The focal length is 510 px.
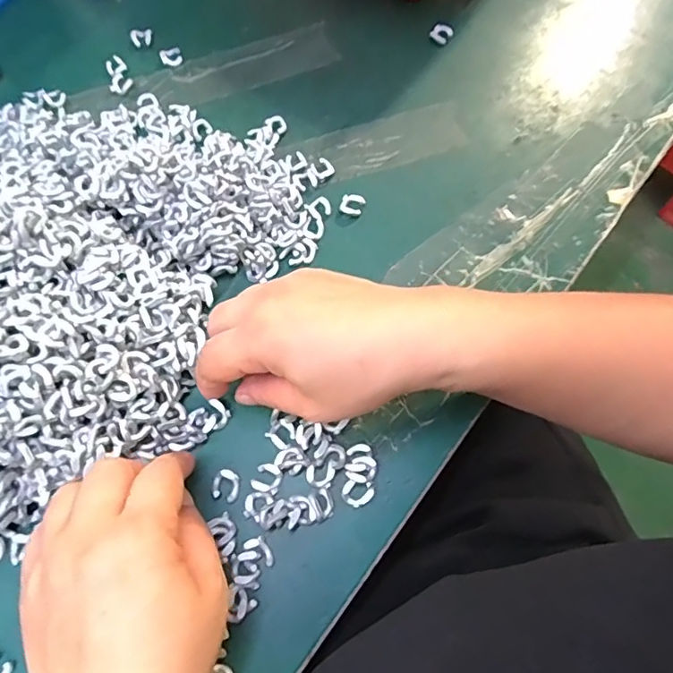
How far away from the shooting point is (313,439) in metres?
0.28

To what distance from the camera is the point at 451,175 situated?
0.36 metres

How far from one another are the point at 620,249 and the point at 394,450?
3.582 ft

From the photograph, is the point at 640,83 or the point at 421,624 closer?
the point at 421,624

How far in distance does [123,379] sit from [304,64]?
0.28 meters

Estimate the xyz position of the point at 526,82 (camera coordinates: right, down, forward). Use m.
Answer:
(0.143, -0.191, 0.388)

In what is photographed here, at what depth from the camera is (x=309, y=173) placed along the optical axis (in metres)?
0.35

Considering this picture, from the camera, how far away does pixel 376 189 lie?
13.75 inches

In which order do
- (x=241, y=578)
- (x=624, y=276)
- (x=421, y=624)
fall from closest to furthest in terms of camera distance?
1. (x=421, y=624)
2. (x=241, y=578)
3. (x=624, y=276)

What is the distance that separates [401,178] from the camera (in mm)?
355

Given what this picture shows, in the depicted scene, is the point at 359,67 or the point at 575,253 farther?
the point at 359,67

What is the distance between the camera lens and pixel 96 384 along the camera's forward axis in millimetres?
259

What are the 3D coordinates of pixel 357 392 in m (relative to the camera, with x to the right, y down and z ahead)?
(0.009, 0.025, 0.227)

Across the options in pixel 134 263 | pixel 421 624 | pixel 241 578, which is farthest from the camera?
pixel 134 263

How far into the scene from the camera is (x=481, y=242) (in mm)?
339

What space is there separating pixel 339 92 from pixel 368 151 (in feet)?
0.20

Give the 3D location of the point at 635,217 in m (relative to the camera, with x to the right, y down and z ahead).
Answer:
(0.664, -0.263, 1.139)

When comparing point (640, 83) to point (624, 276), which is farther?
point (624, 276)

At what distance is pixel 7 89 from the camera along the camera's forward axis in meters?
0.38

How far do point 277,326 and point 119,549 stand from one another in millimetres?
107

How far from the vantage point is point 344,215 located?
34.2 cm

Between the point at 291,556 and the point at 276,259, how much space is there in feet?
0.58

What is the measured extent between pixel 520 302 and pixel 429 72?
0.24 metres
